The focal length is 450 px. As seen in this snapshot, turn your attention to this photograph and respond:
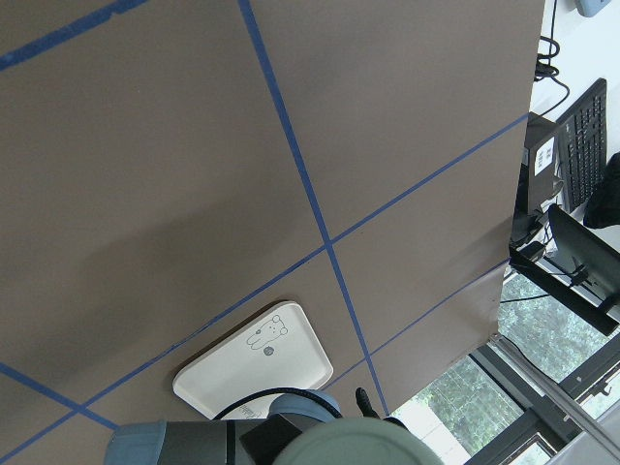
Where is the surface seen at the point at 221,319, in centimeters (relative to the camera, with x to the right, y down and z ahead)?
(-12.4, 11.9, 63.0)

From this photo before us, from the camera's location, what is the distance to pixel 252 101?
1.489 ft

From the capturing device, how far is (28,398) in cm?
53.2

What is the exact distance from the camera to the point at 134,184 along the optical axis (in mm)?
440

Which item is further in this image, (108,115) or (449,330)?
(449,330)

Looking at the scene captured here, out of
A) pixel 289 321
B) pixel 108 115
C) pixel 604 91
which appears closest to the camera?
pixel 108 115

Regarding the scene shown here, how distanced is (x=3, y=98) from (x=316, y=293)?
19.11 inches

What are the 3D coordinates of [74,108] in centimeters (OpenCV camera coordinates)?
(-19.5, -10.5, 37.1)

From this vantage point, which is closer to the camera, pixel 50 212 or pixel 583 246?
pixel 50 212

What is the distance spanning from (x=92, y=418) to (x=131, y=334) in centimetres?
15.9

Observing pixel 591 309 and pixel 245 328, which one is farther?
pixel 591 309

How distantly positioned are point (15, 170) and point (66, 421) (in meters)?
0.375

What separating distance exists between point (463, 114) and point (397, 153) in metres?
0.118

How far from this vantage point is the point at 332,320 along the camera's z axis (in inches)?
31.07

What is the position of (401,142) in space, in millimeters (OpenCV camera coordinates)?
(124, -124, 607)

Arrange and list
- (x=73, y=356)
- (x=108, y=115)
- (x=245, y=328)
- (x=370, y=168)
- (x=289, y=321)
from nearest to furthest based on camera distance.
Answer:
(x=108, y=115), (x=73, y=356), (x=370, y=168), (x=245, y=328), (x=289, y=321)

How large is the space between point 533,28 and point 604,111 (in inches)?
23.55

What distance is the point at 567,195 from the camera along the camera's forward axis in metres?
1.231

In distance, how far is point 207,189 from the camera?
48.8cm

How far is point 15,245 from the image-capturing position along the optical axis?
0.414 m

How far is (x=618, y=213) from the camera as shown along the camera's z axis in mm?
1300

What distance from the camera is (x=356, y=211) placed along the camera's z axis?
25.34 inches

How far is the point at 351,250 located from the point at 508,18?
0.375 metres
